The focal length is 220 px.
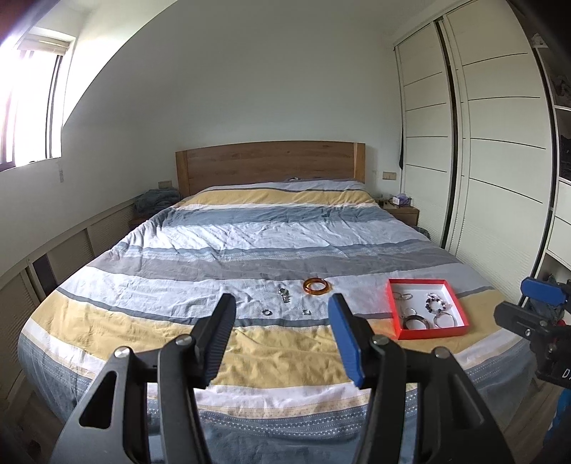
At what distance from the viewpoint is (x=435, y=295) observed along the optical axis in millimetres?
534

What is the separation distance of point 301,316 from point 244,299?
0.544 feet

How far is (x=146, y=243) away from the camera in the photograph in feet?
3.130

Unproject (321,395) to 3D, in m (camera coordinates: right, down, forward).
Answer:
(0.067, 0.268, 0.307)

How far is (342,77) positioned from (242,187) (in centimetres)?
153.2

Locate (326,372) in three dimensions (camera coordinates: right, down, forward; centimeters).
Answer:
(8.4, 25.5, 36.5)

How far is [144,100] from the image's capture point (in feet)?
5.399

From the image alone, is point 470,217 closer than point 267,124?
Yes

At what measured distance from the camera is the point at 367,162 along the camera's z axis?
203.8 cm

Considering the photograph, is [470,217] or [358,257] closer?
[358,257]

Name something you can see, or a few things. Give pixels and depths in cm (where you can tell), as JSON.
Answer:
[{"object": "red box", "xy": [393, 311], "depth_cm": 48.6}, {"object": "small ring", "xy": [267, 312]}, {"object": "amber bangle", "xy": [317, 286]}, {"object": "striped bed quilt", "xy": [268, 232], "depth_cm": 108.5}, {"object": "bedside table", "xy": [403, 214], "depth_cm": 184.1}, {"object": "wooden headboard", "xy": [271, 161], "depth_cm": 194.8}]

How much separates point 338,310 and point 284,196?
5.242ft

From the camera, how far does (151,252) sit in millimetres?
867

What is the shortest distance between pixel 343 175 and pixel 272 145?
0.731 m

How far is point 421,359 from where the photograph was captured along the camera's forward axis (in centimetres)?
6.6

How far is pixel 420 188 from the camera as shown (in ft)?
5.855

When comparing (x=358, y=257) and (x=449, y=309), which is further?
(x=358, y=257)

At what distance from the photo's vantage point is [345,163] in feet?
6.466
